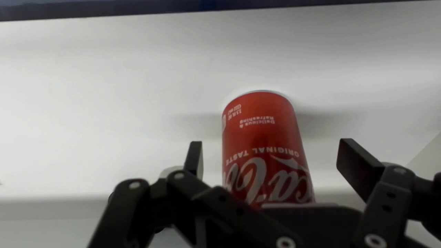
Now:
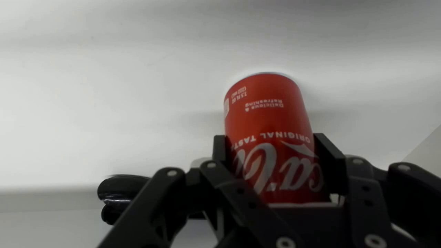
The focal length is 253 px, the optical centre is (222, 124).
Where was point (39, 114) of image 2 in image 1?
[58, 131]
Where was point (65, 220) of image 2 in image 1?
[72, 228]
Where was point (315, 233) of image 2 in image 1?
on the gripper
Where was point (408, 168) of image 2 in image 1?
on the gripper
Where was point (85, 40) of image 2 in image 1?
[107, 71]
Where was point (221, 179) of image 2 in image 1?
on the gripper
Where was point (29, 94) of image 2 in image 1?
[51, 114]
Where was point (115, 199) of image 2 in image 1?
hidden
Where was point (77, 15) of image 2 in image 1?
[101, 50]
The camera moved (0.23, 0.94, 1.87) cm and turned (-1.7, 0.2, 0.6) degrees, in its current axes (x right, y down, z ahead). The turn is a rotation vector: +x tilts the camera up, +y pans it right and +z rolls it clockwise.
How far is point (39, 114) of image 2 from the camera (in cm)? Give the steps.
Match in image 1: (58, 131)
Lens distortion: small
Corrected for the turn = (58, 131) rotated by (1.7, -0.2, -0.6) degrees = (57, 125)
Parallax in x = 57 - 39 = 18 px
Pixels from centre = 57 - 222 = -165 px
Depth = (focal length · move right - pixels from centre · move ahead) / parallax = (253 · 0.23 - (-165) · 1.87) / 18 = (58.19 - (-308.55)) / 18 = 366.74 / 18 = 20.4 cm
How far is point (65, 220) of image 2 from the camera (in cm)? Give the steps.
Match in image 1: (72, 228)
Lens distortion: small
Corrected for the turn = (72, 228) rotated by (1.7, -0.2, -0.6) degrees = (74, 221)
Parallax in x = 74 - 65 = 9 px, too small to triangulate
Depth ≈ 37.6 cm
